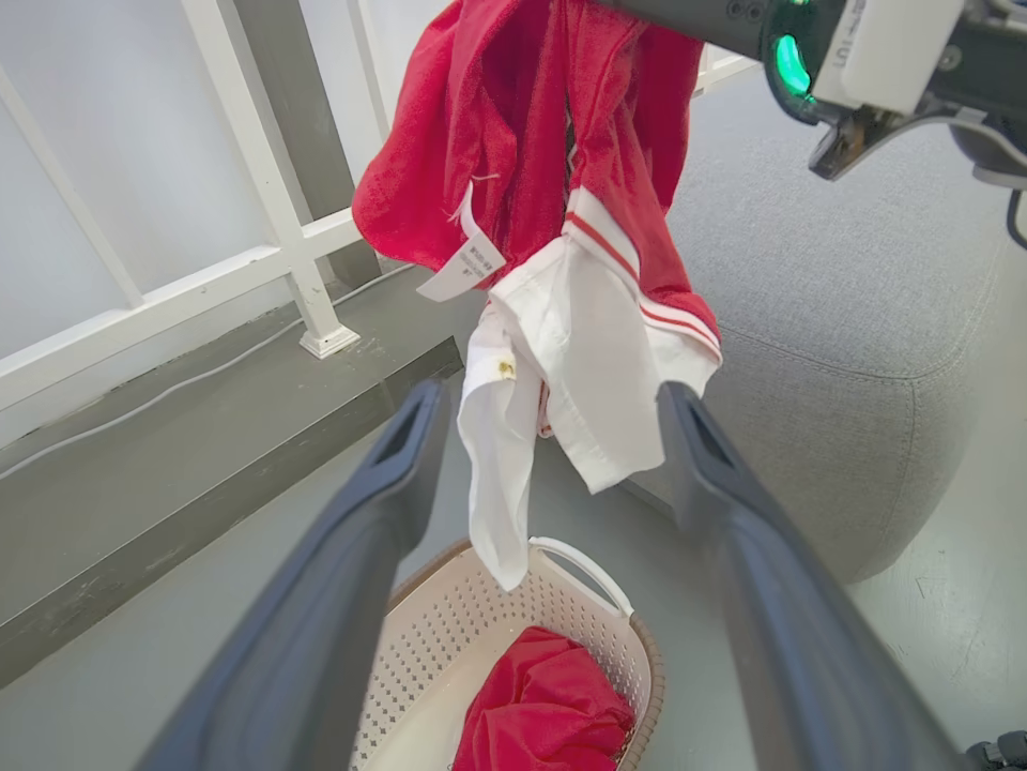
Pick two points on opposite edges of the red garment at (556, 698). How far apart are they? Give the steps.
Actual span ≈ 13.5 cm
Endpoints: (475, 698), (622, 698)
Apparent span = 622 - 475 = 147 px
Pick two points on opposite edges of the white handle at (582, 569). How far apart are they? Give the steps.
Actual span ≈ 9.5 cm
Endpoints: (540, 537), (631, 606)
Apparent span = sqrt((631 - 540)^2 + (606 - 537)^2) = 114 px
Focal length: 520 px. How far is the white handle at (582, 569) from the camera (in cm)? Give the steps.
Depth = focal length * actual span / apparent span = 520 * 9.5 / 114 = 43.3 cm
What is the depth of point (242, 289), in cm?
70.6
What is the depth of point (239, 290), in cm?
70.4
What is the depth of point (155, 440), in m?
0.716
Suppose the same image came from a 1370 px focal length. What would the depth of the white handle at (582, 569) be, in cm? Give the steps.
Depth = focal length * actual span / apparent span = 1370 * 9.5 / 114 = 114.2 cm
